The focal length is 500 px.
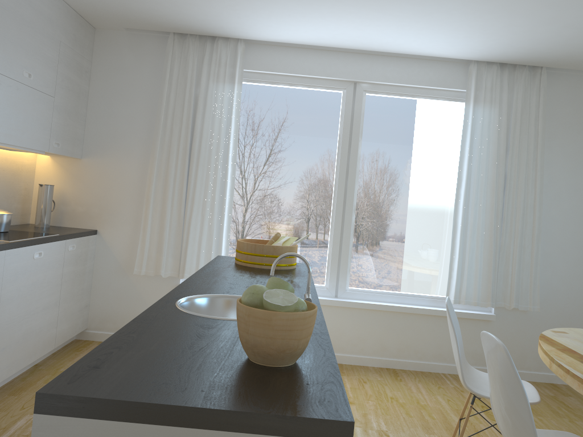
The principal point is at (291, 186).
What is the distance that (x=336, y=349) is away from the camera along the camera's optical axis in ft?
14.3

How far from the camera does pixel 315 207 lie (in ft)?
14.7

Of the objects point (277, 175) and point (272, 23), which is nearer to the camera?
point (272, 23)

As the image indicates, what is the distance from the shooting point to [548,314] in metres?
4.36

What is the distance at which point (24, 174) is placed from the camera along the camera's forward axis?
4218 mm

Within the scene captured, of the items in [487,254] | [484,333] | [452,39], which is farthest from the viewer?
[487,254]

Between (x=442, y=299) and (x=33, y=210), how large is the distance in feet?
12.0

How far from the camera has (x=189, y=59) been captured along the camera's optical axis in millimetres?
4341

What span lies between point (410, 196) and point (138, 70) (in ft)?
8.66

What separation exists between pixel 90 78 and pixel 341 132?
225 centimetres

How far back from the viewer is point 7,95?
3.18m

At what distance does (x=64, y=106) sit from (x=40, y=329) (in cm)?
169

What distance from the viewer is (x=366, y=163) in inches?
177

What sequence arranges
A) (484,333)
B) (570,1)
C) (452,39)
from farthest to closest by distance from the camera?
(452,39) > (570,1) > (484,333)

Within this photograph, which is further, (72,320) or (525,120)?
(525,120)

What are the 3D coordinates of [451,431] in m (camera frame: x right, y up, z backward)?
(1.01, -1.54, -3.17)

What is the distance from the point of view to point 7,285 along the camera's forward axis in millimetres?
3024

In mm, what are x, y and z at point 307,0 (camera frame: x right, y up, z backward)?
(109, 1248, -3382)

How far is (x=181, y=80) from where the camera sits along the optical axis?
4352 millimetres

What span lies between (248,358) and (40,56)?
3132mm

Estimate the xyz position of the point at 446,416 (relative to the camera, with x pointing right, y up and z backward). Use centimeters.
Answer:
(105, -155, -341)

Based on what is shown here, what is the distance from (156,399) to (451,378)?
3824mm

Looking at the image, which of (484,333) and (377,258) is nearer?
(484,333)
